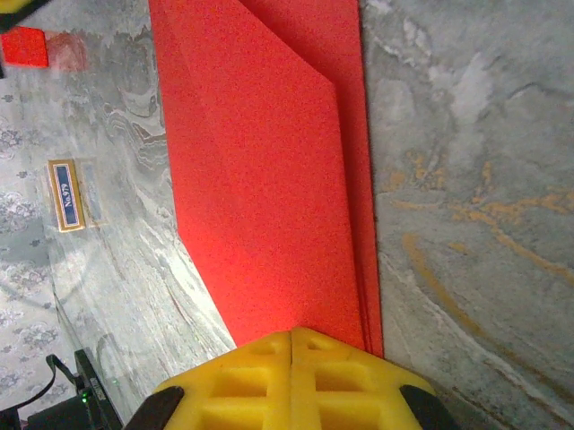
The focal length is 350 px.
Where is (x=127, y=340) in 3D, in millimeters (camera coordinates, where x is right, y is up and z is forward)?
(-117, -92, 254)

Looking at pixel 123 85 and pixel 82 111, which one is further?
pixel 82 111

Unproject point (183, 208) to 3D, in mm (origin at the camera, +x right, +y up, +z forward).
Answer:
(-41, 3, 139)

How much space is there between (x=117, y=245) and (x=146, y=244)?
58mm

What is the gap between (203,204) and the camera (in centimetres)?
12.6

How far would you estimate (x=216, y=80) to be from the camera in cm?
10.6

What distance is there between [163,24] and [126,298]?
17.9 cm

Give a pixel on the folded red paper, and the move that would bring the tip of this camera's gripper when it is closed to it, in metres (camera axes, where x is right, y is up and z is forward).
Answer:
[269, 179], offset (-0.006, 0.045, 0.000)

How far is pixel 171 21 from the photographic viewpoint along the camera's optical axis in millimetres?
120

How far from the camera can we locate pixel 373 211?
72 millimetres

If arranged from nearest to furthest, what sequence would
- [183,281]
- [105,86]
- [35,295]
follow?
[183,281] → [105,86] → [35,295]

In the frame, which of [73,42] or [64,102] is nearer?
[73,42]

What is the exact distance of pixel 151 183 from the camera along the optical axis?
6.44 inches

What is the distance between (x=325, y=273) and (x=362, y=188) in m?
0.023

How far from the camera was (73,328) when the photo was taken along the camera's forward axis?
483 mm

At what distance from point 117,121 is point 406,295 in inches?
6.96

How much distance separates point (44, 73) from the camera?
0.327 meters

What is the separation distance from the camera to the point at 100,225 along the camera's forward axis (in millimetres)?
258
